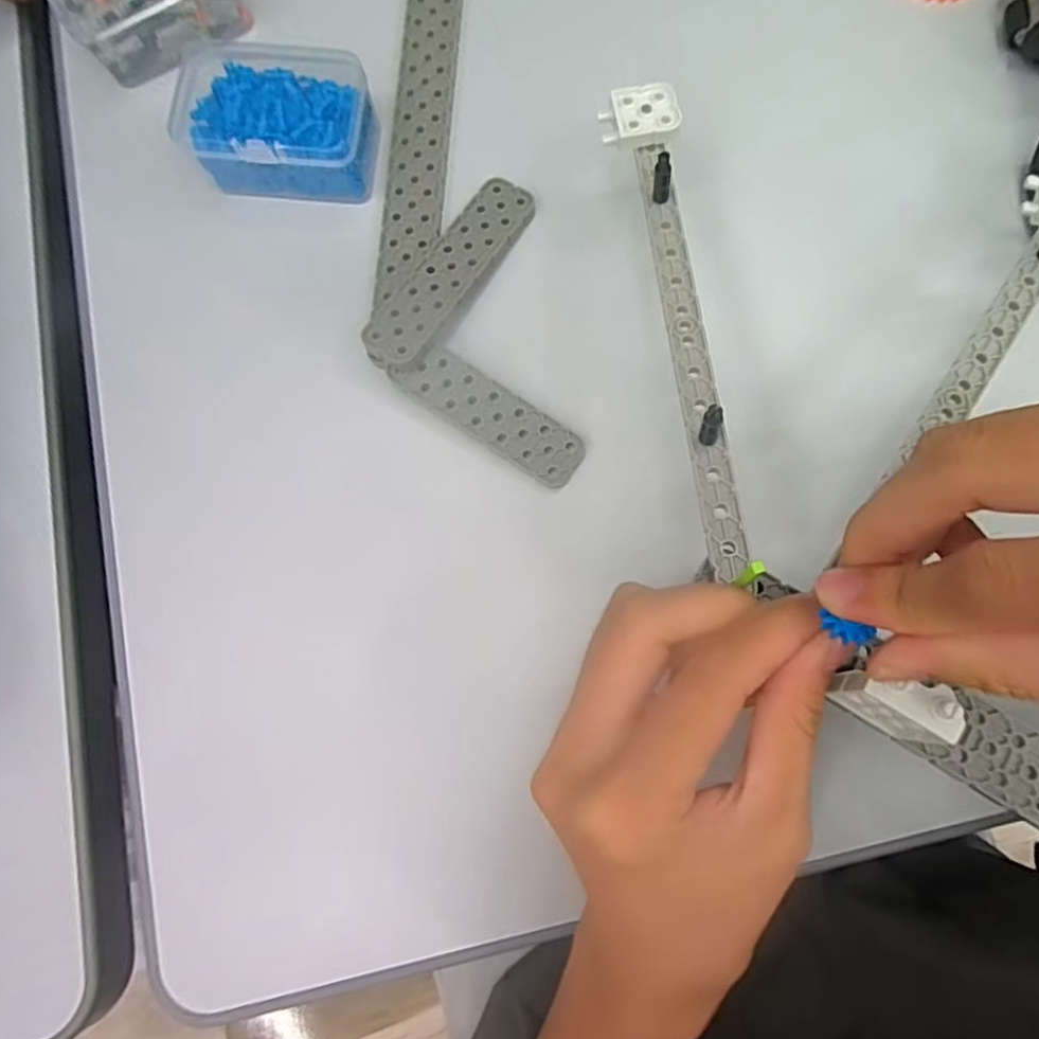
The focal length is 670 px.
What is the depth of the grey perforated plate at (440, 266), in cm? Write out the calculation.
Endpoints: (527, 192), (375, 365)
Actual size: about 9.9 cm
Size in the image = sqrt((527 - 375)^2 + (365 - 192)^2) = 230 px
Distance from the camera = focal length * actual size / size in the image = 670 * 9.9 / 230 = 28.8 cm
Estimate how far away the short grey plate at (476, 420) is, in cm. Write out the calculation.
Endpoints: (392, 369), (567, 484)
Actual size: about 8.6 cm
Size in the image = sqrt((567 - 392)^2 + (484 - 369)^2) = 209 px
Distance from the camera = focal length * actual size / size in the image = 670 * 8.6 / 209 = 27.6 cm
